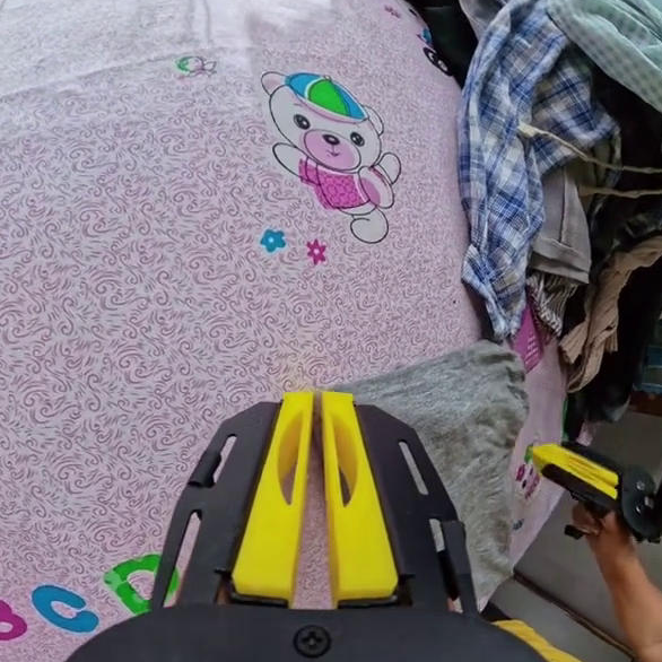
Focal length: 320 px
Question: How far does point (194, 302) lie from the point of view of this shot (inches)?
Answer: 7.6 inches

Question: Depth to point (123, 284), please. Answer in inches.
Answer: 6.5 inches

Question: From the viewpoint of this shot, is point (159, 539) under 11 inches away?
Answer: Yep

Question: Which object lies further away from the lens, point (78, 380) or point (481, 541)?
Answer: Point (481, 541)

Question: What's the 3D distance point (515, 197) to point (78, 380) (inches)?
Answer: 17.6 inches

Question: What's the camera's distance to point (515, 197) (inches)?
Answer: 13.2 inches

